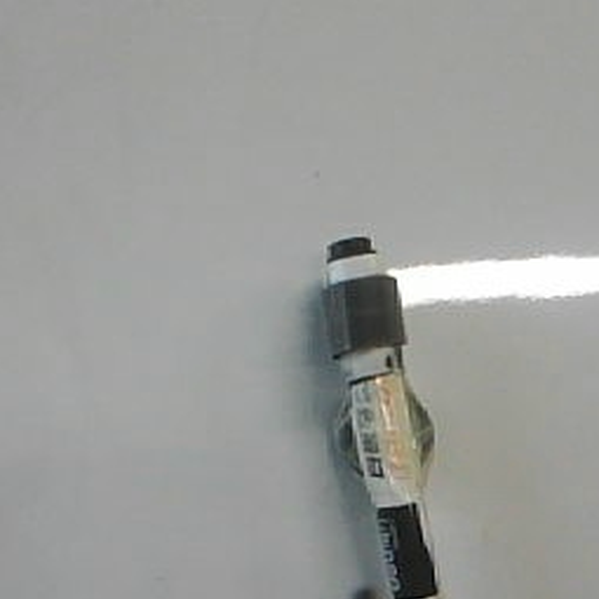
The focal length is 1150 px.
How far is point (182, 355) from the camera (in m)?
0.366
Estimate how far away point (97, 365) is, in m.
0.368
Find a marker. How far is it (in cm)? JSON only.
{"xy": [381, 421], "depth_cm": 34.1}
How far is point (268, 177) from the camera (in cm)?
36.1
